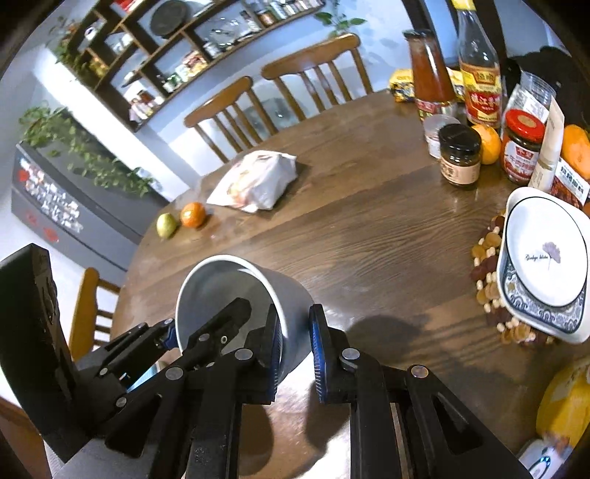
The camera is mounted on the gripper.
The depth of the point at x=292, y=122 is one hundred twenty-six centimetres.
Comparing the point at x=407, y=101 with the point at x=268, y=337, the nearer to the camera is the point at x=268, y=337.
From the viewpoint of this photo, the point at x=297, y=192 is thirty-nine centimetres away.
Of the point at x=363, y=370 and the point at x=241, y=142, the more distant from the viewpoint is the point at x=241, y=142.
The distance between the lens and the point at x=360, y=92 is one hundred seven centimetres.
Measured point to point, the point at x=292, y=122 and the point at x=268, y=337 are one hundred forty-five centimetres apart.
